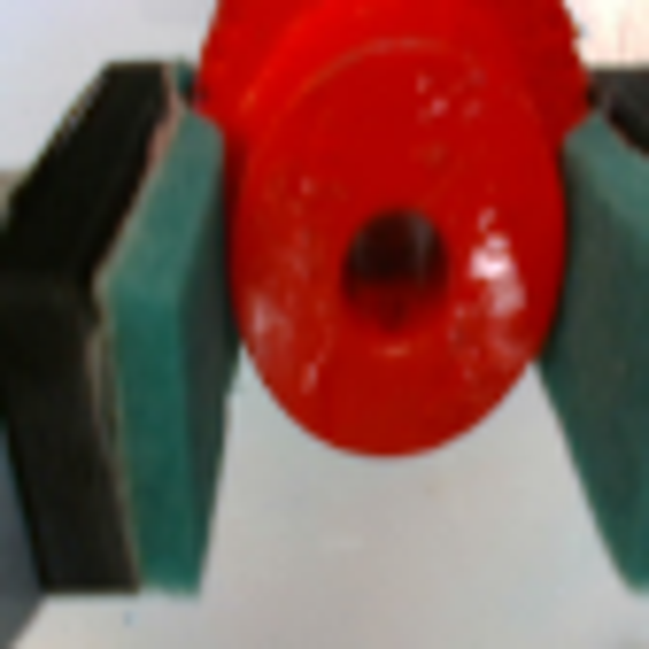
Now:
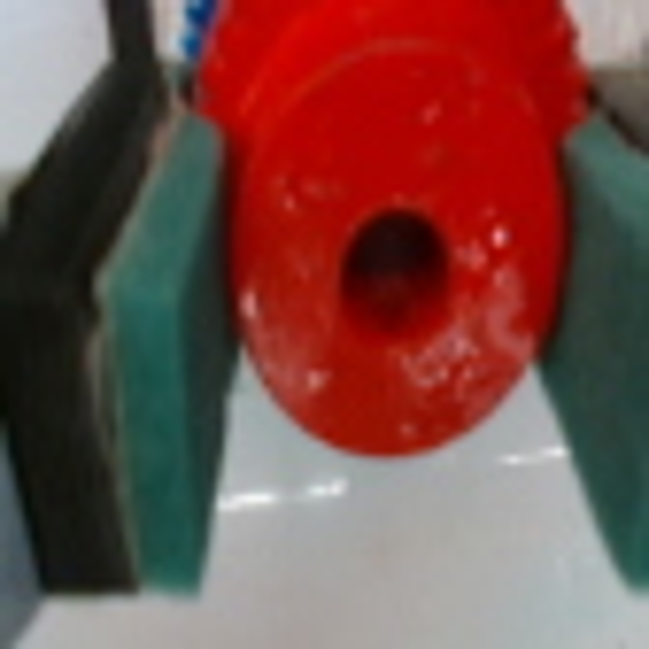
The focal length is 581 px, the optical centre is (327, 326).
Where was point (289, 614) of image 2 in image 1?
[325, 621]
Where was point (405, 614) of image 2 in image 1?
[438, 615]
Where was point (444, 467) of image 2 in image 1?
[478, 474]
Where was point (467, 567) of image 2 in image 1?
[498, 568]
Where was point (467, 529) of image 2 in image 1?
[499, 532]
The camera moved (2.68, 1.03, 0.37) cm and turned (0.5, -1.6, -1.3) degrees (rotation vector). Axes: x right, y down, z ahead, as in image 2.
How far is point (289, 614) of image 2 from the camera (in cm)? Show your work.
Same point in image 1: (325, 621)
Lens distortion: too large to triangulate
Depth ≈ 32.6 cm
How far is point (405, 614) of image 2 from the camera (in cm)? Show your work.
Same point in image 1: (438, 615)
Lens distortion: too large to triangulate
Depth ≈ 32.4 cm
